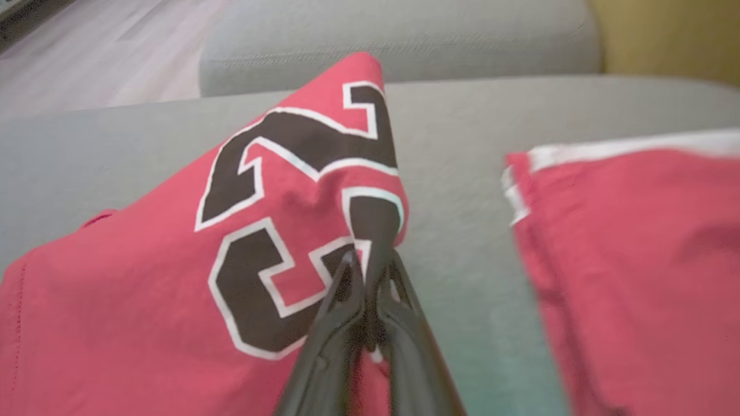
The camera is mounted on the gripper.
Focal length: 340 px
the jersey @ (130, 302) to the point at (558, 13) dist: 511 millimeters.
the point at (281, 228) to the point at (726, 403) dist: 149 millimeters.
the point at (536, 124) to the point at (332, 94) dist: 190 millimeters.
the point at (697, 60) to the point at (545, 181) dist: 336 millimeters.
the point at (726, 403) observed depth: 99 millimeters.
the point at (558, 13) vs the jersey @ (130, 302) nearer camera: The jersey @ (130, 302).
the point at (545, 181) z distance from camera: 176 millimeters.
